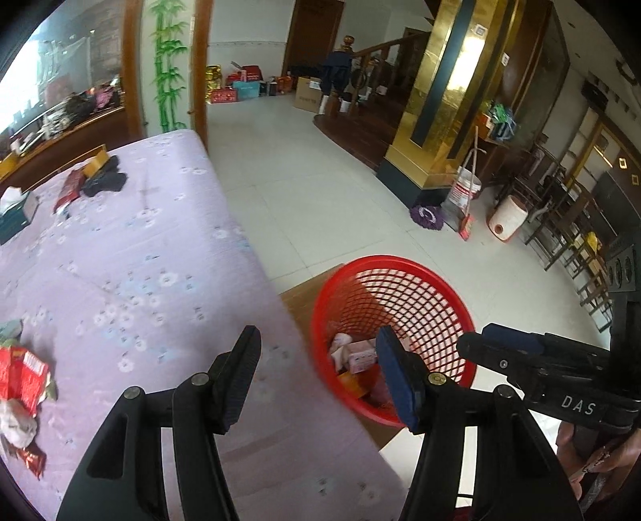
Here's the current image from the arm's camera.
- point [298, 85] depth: 276.9 centimeters.
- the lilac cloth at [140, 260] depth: 27.2 centimeters.
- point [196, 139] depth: 51.6 centimeters.
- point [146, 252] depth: 28.3 centimeters.
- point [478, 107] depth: 121.8 centimeters.
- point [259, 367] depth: 21.9 centimeters.
